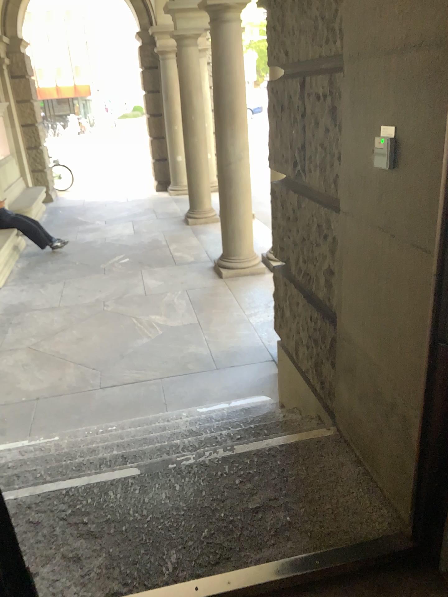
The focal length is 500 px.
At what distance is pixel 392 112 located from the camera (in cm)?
138

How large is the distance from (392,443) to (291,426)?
79 cm

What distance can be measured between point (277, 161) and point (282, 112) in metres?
0.24

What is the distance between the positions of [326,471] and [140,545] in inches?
29.2

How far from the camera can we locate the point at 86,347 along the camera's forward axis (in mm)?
4781

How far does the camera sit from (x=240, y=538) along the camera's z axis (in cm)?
166

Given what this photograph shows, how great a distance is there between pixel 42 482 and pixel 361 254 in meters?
1.60

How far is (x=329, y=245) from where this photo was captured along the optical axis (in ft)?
6.95

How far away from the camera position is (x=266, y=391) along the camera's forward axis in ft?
12.5

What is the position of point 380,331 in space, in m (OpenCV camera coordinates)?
(0.53, 0.13, 1.67)

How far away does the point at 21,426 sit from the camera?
3637 mm

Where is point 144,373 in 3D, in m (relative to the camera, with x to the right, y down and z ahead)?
(-0.67, 0.69, 4.26)

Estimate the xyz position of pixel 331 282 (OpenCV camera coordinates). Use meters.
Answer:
(0.46, -0.04, 2.13)

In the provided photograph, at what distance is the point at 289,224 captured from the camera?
98.7 inches

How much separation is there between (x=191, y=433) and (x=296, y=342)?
0.74 metres

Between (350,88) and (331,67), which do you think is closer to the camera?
(350,88)

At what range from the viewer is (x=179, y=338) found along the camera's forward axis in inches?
190

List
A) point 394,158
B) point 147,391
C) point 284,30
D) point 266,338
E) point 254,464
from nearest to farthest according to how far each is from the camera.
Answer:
1. point 394,158
2. point 254,464
3. point 284,30
4. point 147,391
5. point 266,338

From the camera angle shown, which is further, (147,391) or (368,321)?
(147,391)

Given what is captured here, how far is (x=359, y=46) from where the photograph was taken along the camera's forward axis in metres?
1.53

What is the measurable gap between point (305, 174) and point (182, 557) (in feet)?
5.33

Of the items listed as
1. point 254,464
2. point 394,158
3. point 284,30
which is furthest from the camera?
point 284,30

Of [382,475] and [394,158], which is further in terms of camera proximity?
[382,475]
